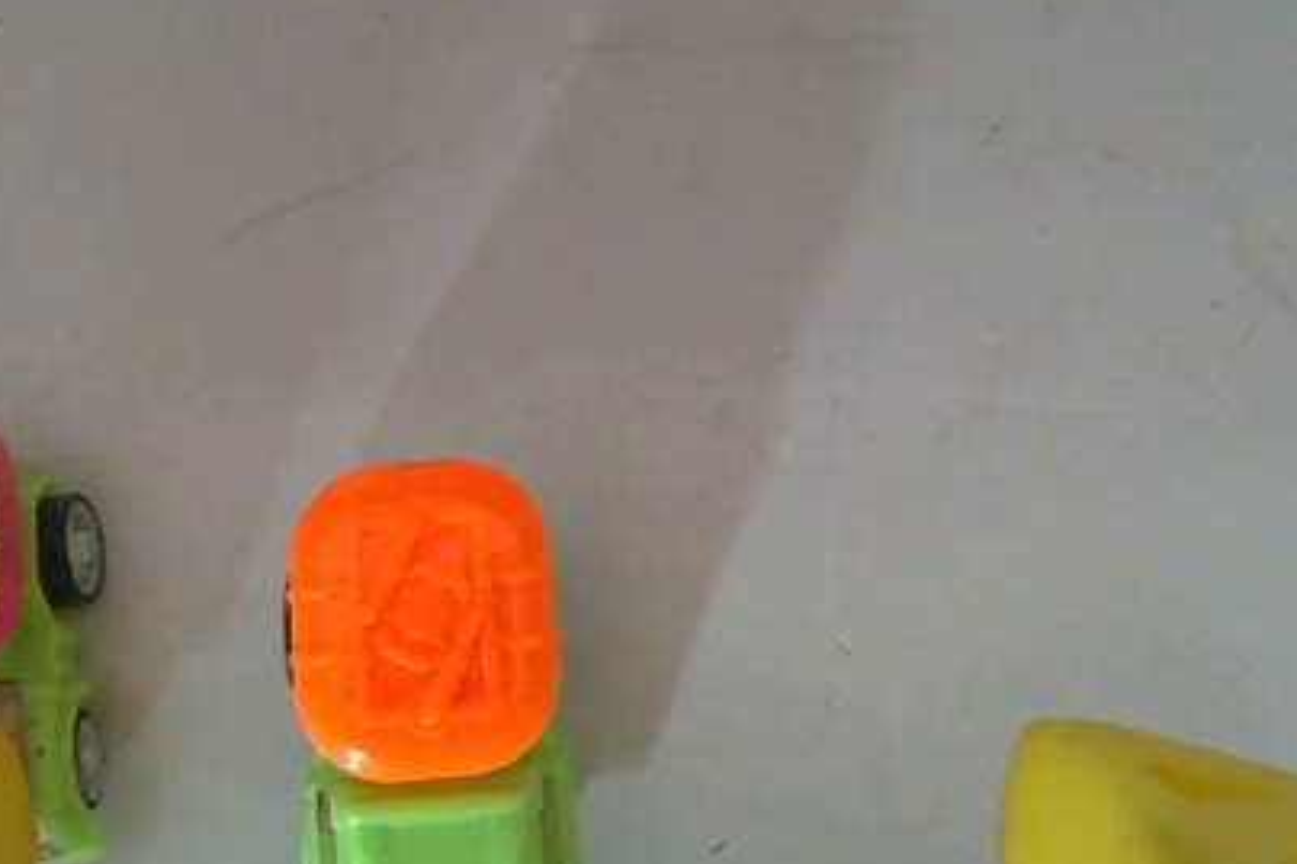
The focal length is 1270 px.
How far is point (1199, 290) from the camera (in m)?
0.161
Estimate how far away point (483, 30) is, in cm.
16.9
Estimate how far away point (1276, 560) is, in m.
0.153
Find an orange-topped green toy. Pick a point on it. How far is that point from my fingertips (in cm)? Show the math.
Where the fingertips would meet: at (514, 789), depth: about 9.4 cm
Orange-topped green toy: at (422, 643), depth: about 11.5 cm
Forward = object depth - fingertip depth = 11.5 - 9.4 = 2.1 cm
Right of the fingertips: about -0.8 cm
Down from the fingertips: about -0.5 cm
Distance = sqrt(forward^2 + right^2 + down^2) = sqrt(2.1^2 + (-0.8)^2 + (-0.5)^2) = 2.3 cm
